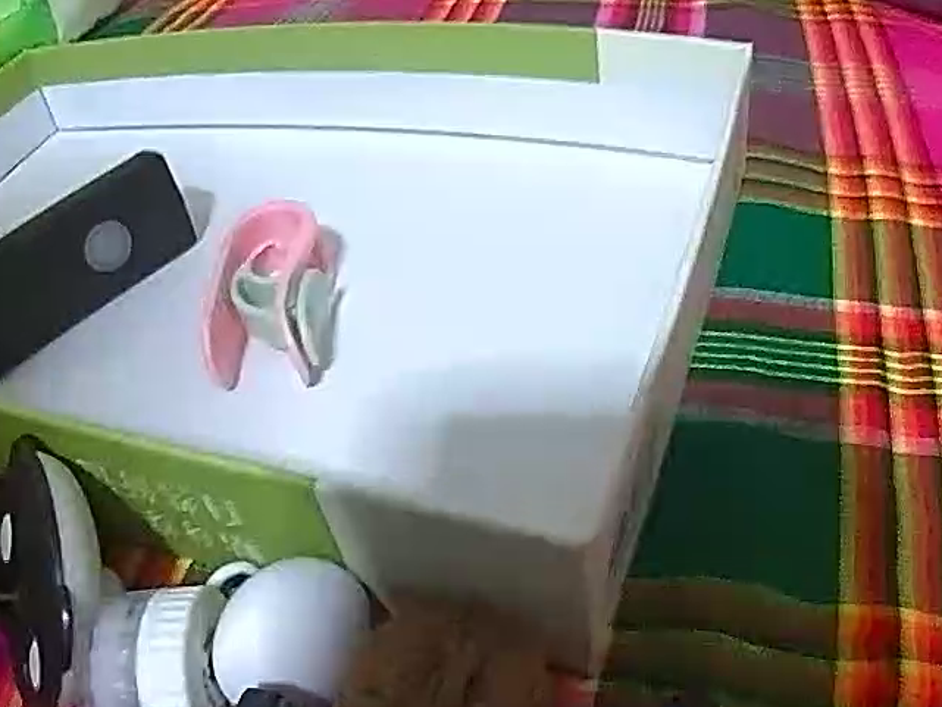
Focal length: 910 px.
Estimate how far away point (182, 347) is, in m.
0.197
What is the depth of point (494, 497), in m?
0.159
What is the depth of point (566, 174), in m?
0.220
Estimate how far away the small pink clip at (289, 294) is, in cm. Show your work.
Physical size ≈ 2.9 cm
Edge pixels: (210, 294), (341, 294)
Size in pixels = 341 - 210 = 131 px
Depth = focal length · physical size / size in pixels = 910 · 2.9 / 131 = 20.1 cm
